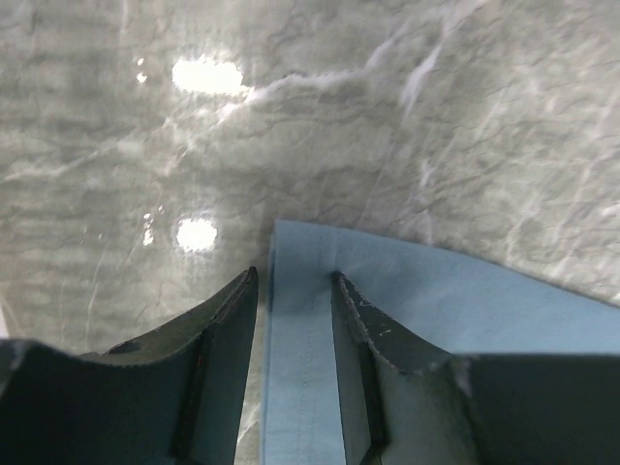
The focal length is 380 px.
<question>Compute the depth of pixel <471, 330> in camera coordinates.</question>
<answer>Around 6.6 inches.</answer>
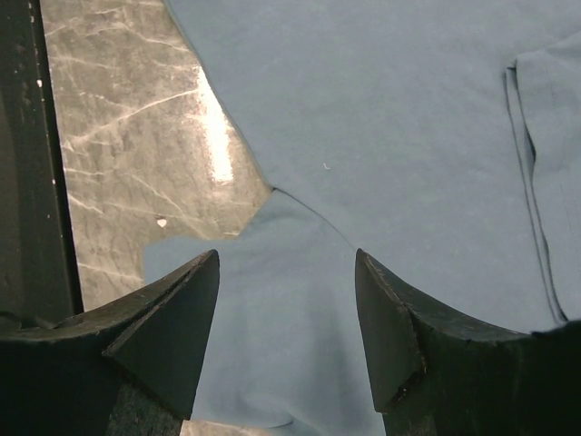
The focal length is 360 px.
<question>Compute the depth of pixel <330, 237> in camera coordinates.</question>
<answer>Around 10.1 inches.</answer>
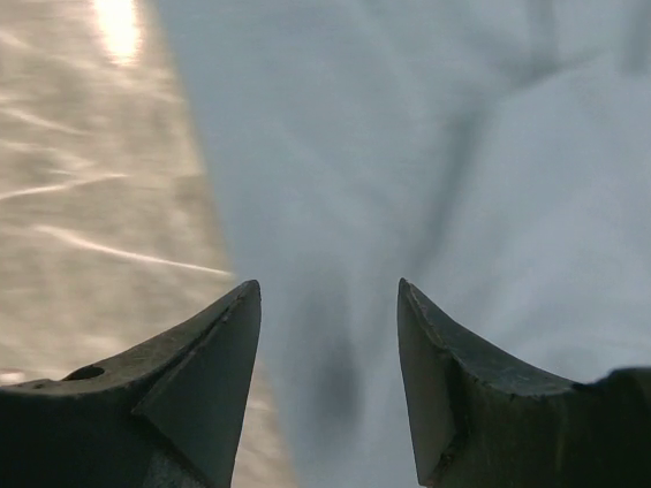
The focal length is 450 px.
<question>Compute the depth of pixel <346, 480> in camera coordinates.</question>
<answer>Around 11.1 inches.</answer>
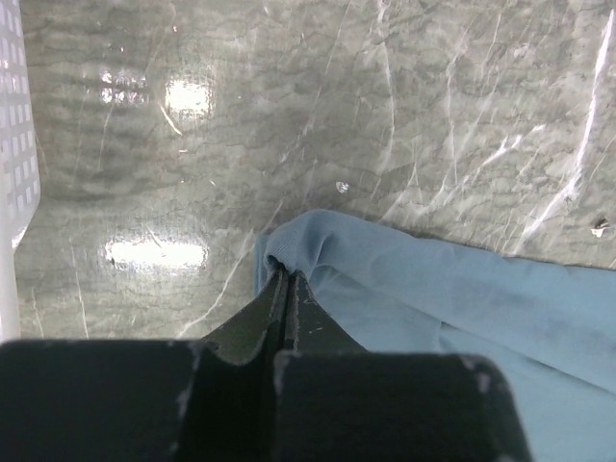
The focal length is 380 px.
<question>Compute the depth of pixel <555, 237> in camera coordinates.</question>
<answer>Around 9.4 inches.</answer>
